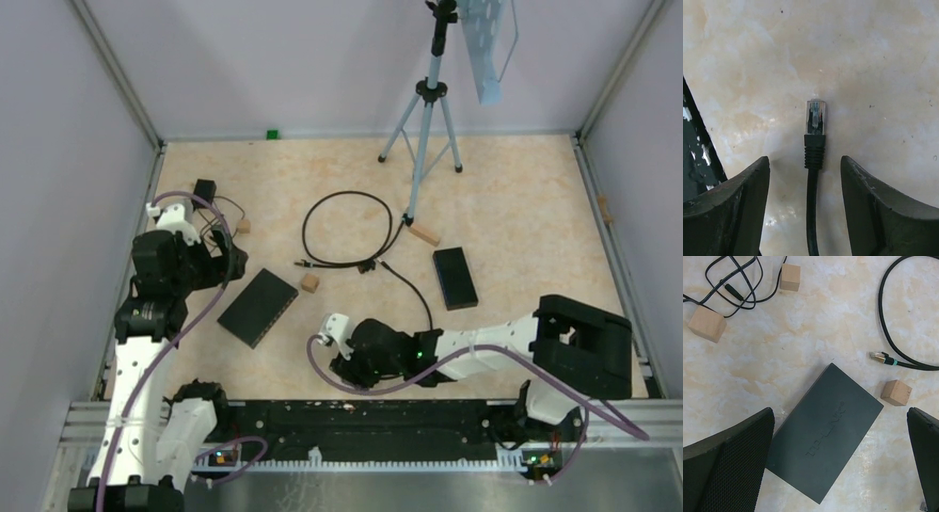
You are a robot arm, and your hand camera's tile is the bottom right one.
Prompt: Point 751,464 further away than point 793,404? (Y/N)
Response: N.

Prompt: Estimate the camera's range to point 761,338. Answer in a sentence.
Response: It's roughly 33.0 cm from the lens.

Prompt: Can you tell how far the dark switch near 824,432 is from the camera? Tell me briefly.
Response: Close to 30.5 cm.

Prompt: Depth to point 835,345, please. Answer in a sentence.
Response: Its depth is about 34.8 cm.

